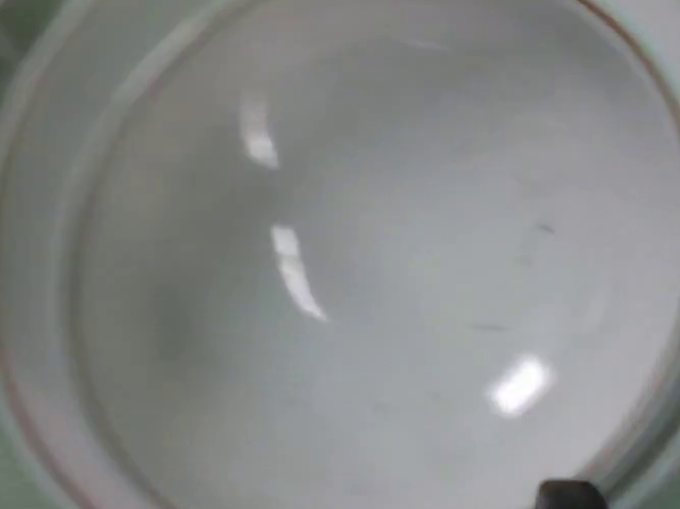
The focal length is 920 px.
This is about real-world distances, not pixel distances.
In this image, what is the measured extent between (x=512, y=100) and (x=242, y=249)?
0.243 feet

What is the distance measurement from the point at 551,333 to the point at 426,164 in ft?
0.172

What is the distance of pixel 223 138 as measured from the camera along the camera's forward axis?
0.221 metres

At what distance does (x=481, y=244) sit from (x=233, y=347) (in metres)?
0.065

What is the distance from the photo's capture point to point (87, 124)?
0.710ft

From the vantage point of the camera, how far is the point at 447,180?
0.738ft

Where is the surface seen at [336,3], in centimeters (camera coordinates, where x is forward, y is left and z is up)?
(21.9, 0.0, 5.8)

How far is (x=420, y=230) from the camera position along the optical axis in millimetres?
226

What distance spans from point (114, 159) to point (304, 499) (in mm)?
91

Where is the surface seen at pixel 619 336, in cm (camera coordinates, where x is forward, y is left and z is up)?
(22.3, -6.9, -2.0)

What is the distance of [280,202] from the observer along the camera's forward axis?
223 millimetres

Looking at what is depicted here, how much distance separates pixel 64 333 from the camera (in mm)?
217

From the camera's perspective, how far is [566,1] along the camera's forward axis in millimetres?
216

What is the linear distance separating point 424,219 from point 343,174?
2.2cm

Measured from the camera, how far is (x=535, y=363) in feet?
0.745

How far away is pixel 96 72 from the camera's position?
0.706ft

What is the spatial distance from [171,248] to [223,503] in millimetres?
61

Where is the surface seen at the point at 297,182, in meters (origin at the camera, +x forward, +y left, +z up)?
(0.223, 0.010, 0.017)
